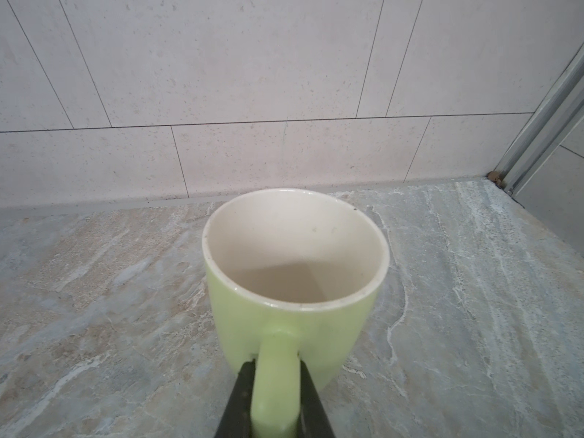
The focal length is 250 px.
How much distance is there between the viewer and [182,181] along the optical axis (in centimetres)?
30.9

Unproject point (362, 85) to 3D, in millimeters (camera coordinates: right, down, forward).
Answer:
(75, -135, 286)

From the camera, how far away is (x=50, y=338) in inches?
6.53

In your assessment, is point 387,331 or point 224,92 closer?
point 387,331

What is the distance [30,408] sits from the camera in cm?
13.6

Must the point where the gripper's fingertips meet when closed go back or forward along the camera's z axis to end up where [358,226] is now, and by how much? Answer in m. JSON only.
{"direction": "forward", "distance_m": 0.034}

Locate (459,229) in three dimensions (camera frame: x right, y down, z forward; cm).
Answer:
(18.5, 1.3, 28.9)

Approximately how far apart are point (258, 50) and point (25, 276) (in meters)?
0.288

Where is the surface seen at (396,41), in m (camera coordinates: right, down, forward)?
(0.103, -0.165, 0.267)

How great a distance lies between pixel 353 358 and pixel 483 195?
287 millimetres

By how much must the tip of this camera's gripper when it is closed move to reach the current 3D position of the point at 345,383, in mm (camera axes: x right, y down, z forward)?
(44, 50, 76)

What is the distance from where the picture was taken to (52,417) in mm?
134

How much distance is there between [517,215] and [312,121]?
10.48 inches

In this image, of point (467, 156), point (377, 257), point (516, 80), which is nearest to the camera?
point (377, 257)

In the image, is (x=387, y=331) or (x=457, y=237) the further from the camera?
(x=457, y=237)

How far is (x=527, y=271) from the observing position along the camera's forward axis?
0.254 m

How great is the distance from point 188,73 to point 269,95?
8.2cm

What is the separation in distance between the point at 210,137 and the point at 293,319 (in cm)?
25.5

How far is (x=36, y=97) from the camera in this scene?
0.735 ft

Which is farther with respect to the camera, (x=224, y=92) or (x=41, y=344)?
(x=224, y=92)

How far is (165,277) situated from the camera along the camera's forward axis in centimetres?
21.1

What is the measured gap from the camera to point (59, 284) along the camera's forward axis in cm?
19.8

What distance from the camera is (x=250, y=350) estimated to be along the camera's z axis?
89mm

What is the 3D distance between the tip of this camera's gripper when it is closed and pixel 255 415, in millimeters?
28

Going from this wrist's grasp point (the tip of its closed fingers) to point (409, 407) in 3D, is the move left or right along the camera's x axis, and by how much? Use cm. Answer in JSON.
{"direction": "right", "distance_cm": 8.5}

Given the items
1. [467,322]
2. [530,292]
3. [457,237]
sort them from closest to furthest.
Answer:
[467,322] → [530,292] → [457,237]

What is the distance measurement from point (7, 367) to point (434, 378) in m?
0.301
